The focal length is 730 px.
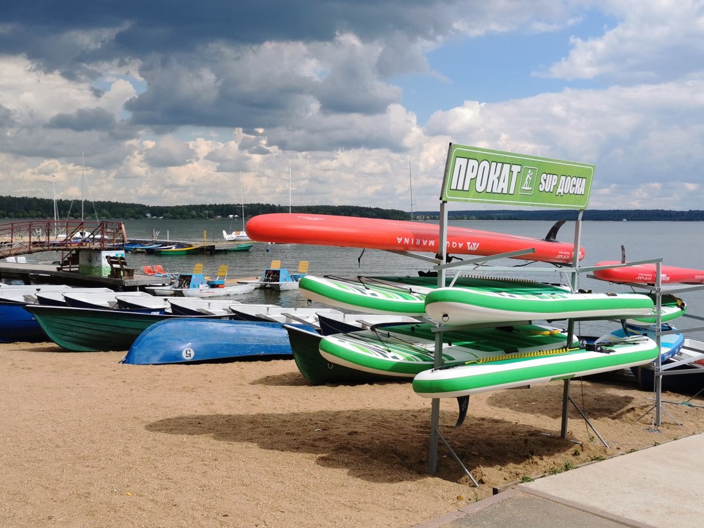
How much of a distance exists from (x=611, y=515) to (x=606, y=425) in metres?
4.45

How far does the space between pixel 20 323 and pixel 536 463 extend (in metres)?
12.7

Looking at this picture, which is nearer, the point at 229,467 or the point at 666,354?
the point at 229,467

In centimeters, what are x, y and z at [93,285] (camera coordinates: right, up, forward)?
(-1120, -94, 3168)

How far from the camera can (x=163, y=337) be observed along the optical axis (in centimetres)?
1319

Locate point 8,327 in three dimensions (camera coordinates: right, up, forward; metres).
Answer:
(-7.58, -1.41, 16.16)

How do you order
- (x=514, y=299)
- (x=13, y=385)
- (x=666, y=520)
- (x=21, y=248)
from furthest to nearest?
(x=21, y=248) > (x=13, y=385) > (x=514, y=299) > (x=666, y=520)

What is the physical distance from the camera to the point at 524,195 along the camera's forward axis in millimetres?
7929

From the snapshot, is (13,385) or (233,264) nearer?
(13,385)

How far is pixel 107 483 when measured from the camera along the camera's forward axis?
6.10m

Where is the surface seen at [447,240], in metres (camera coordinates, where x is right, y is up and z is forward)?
(1.09, 0.27, 8.23)

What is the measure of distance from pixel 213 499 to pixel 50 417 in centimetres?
342

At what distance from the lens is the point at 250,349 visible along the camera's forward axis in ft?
45.4

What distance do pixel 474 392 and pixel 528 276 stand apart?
585cm

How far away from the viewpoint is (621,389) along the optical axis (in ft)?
42.3

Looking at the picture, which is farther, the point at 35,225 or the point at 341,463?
the point at 35,225

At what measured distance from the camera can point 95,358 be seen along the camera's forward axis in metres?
13.9

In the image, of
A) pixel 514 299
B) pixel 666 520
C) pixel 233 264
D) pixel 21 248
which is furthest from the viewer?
pixel 233 264

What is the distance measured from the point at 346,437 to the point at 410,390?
3650mm

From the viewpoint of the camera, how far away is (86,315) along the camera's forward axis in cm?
1474

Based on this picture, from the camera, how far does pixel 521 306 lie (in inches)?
259

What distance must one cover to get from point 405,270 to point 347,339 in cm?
4345

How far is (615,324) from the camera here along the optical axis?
23.3 m
